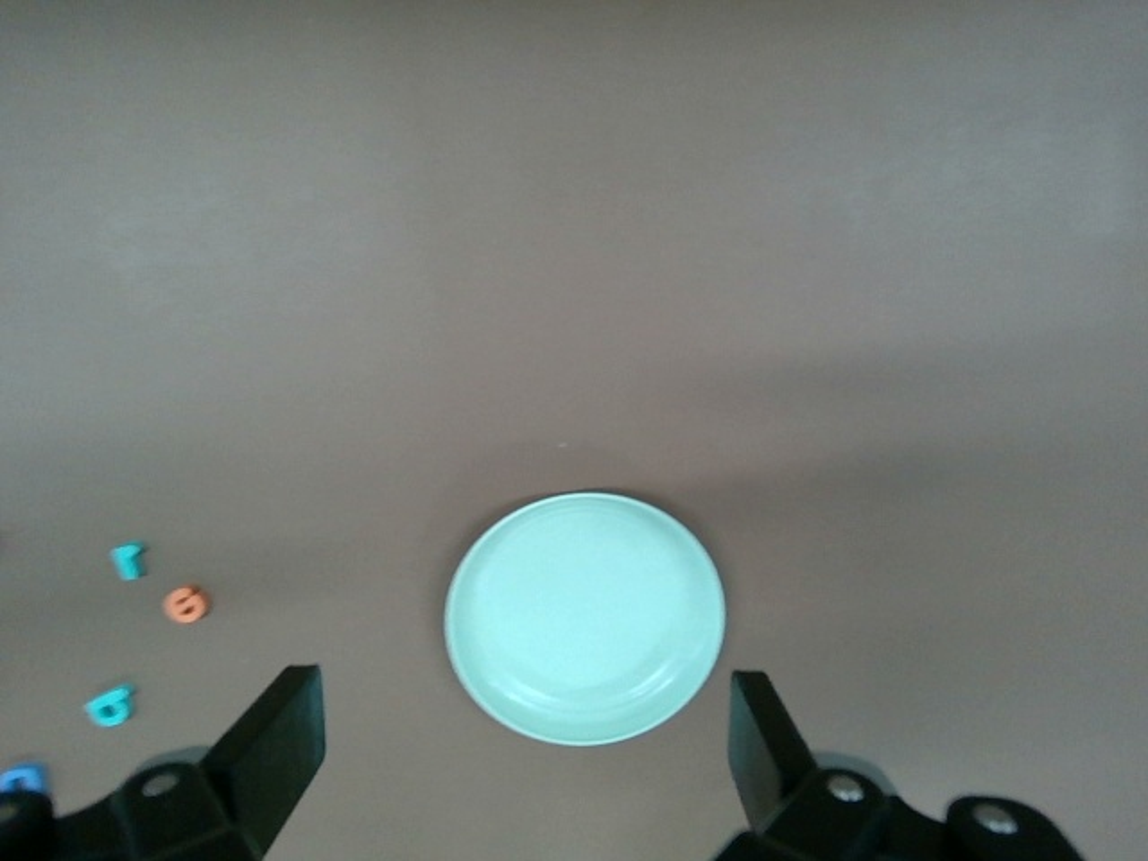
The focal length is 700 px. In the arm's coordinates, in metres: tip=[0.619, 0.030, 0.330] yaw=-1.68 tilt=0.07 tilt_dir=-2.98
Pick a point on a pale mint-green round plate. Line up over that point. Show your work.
Pale mint-green round plate: pixel (587, 605)
Going straight down, the gripper lands at: (548, 431)
Offset right in the picture ≈ 0.027 m
Offset up in the picture ≈ -0.132 m
Picture right, in the arm's axes = (cos(yaw), sin(yaw)) = (cos(-1.68), sin(-1.68)) = (-0.109, -0.994)
Picture up, in the arm's axes = (-sin(yaw), cos(yaw)) = (0.994, -0.109)
Move = offset right × picture right + offset up × picture up = 0.027 × (-0.109, -0.994) + (-0.132) × (0.994, -0.109) = (-0.134, -0.012) m
Target = tip + move = (0.619, 0.030) + (-0.134, -0.012) = (0.485, 0.018) m
Length of the move = √((-0.134)² + (-0.012)²) = 0.135 m
Lined up before the move (within 0.02 m)? 0.135 ≥ 0.02, so no
